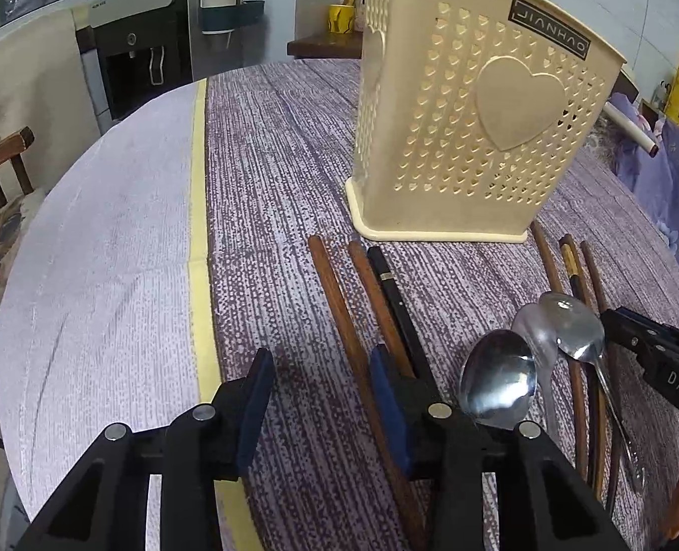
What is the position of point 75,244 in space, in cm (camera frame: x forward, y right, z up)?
(15.1, -17.8, 2.1)

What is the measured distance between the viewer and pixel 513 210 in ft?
0.564

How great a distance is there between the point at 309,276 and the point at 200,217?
8.2 centimetres

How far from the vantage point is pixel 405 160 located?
5.45 inches

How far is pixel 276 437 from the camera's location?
10.8 cm

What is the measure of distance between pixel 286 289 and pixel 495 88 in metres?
0.139

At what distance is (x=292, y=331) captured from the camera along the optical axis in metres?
0.137

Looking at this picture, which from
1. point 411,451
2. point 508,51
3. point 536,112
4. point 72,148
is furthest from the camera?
point 72,148

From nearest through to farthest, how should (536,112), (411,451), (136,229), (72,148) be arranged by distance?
(411,451) → (536,112) → (136,229) → (72,148)

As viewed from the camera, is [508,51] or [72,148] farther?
[72,148]

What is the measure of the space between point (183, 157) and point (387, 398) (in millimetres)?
233

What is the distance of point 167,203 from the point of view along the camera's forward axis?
18.1 cm

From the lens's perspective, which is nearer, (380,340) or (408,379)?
(408,379)

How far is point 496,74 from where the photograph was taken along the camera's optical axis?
0.098 metres

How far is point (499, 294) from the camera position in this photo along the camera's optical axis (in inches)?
6.44

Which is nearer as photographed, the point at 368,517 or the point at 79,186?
the point at 368,517

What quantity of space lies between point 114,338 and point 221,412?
0.304 feet

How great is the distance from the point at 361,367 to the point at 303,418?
34 mm

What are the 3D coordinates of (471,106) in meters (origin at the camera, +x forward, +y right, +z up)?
(0.113, 0.059, 0.074)

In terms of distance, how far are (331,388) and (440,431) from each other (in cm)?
6.3

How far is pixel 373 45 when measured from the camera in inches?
4.47

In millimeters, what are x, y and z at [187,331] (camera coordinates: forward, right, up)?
(130, -71, -26)

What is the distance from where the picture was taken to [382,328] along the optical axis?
142 mm
